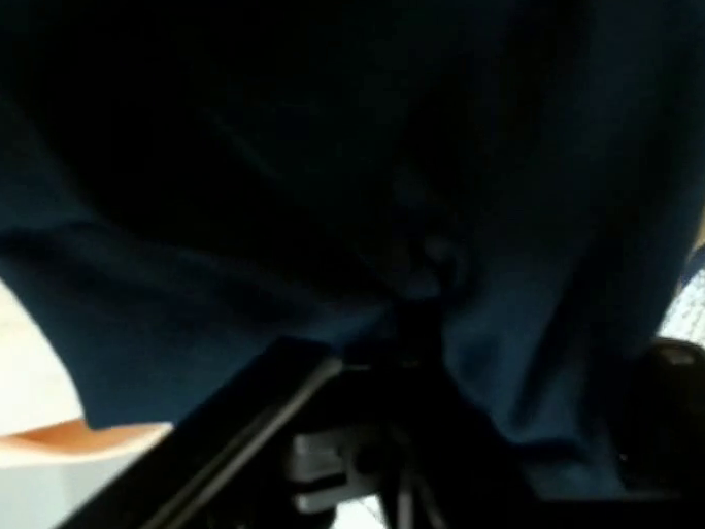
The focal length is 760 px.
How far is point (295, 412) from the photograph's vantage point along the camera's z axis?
11.7 cm

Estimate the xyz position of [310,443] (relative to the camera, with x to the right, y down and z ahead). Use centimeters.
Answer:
(-0.6, 2.8, 11.7)

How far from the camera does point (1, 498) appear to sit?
0.338 meters

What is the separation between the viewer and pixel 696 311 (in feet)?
0.792

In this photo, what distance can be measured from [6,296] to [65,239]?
0.038 metres

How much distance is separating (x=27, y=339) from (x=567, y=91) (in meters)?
0.125

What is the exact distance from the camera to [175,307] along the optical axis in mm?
136

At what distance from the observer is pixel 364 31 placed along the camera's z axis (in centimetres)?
13.4

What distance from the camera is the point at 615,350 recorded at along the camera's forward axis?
0.426 feet

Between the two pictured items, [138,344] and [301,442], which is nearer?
[301,442]

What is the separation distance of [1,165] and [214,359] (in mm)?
49

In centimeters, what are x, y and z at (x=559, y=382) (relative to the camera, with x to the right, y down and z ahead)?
(3.6, 2.1, 13.2)

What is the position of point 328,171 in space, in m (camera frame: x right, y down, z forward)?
(-0.004, -0.017, 0.138)

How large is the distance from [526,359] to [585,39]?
56 millimetres

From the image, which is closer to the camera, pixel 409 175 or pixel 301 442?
pixel 301 442

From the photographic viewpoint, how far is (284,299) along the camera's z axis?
0.134m

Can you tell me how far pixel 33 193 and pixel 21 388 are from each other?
6.7 cm

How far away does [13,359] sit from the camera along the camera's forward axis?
0.172 m

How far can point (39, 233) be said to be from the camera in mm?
133

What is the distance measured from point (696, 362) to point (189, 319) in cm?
8.7
